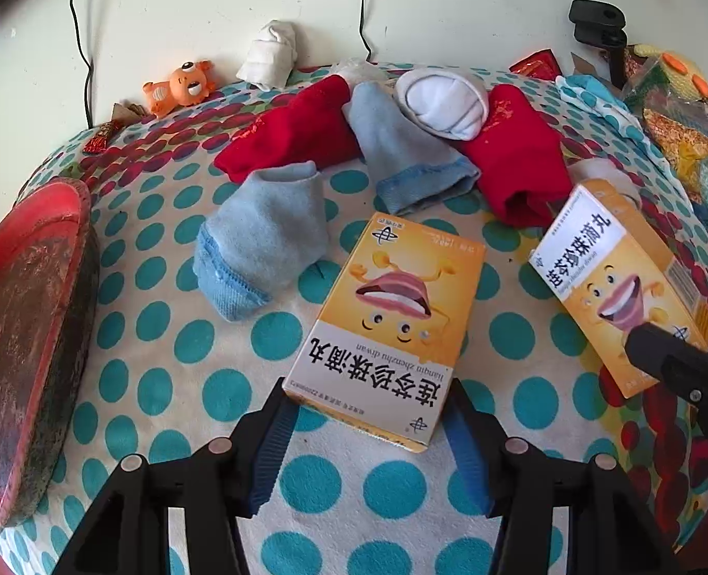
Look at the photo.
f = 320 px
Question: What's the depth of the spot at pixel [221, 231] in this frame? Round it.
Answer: The spot at pixel [221, 231] sits about 13cm away.

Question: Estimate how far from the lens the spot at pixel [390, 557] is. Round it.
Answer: The depth is 9cm.

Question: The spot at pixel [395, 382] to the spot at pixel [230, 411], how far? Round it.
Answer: It's about 8cm.

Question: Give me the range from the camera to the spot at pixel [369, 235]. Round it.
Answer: I'd say 13cm.

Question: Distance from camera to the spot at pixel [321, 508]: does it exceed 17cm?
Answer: no

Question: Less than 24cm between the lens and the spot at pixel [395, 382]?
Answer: yes

